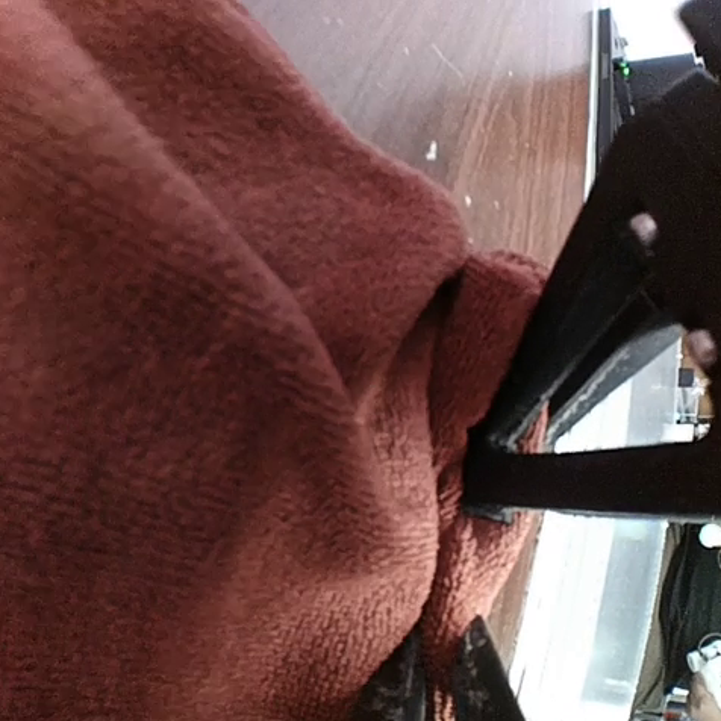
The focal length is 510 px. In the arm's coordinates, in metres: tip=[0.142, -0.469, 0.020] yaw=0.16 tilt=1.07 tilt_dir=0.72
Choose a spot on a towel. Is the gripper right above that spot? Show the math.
Towel: pixel (224, 333)
Spot straight below the gripper: (436, 640)
Gap right in the picture ~ -0.051 m
Gap up in the picture ~ 0.055 m
Picture right, in the arm's axes = (cos(yaw), sin(yaw)) = (cos(0.16), sin(0.16)) = (0.987, 0.159)
Picture up, in the arm's axes = (-sin(yaw), cos(yaw)) = (-0.159, 0.987)
Move = gap right * picture right + gap up * picture up = -0.051 * (0.987, 0.159) + 0.055 * (-0.159, 0.987) = (-0.059, 0.046) m
Goal = tip + move = (0.142, -0.469) + (-0.059, 0.046) = (0.083, -0.423) m
Length of the move = sqrt((-0.059)**2 + 0.046**2) = 0.075 m
Lined up (within 0.02 m)? 0.075 >= 0.02, so no
